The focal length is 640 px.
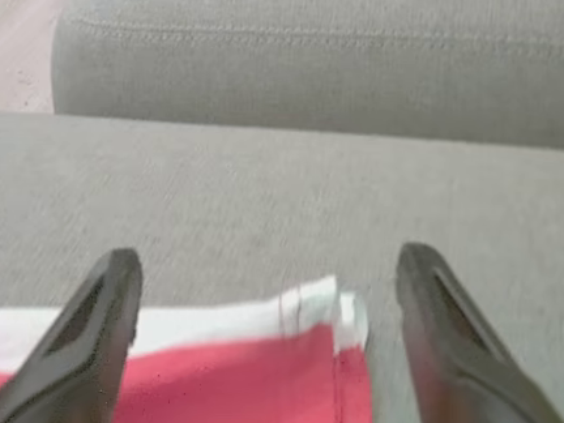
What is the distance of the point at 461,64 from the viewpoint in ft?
1.440

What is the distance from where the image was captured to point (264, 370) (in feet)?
0.653

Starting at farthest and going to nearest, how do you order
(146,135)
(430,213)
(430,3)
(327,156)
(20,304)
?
1. (430,3)
2. (146,135)
3. (327,156)
4. (430,213)
5. (20,304)

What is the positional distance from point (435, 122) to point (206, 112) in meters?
0.173

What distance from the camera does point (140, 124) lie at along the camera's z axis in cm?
36.7

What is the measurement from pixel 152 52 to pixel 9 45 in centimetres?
85.1

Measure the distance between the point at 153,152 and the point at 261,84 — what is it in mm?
174

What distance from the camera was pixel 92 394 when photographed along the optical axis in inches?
3.30

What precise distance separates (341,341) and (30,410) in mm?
146

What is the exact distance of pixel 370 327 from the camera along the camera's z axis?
224 millimetres

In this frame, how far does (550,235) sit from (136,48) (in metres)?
0.356

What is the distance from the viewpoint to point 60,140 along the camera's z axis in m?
0.348

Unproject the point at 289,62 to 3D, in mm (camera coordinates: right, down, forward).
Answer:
(5, -109, 469)

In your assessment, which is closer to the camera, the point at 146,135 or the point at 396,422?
the point at 396,422

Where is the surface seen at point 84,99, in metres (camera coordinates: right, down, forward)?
(-0.167, -0.094, 0.534)

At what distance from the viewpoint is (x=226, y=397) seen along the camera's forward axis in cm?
19.5

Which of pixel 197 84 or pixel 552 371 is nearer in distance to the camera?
pixel 552 371

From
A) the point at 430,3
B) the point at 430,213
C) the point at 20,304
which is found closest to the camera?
the point at 20,304

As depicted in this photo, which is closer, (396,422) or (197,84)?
(396,422)

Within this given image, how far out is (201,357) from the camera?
0.652 feet

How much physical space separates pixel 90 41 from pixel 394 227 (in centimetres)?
35.2

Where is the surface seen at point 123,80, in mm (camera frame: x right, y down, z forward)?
(-128, -106, 512)

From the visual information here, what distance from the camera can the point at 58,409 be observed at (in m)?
0.077
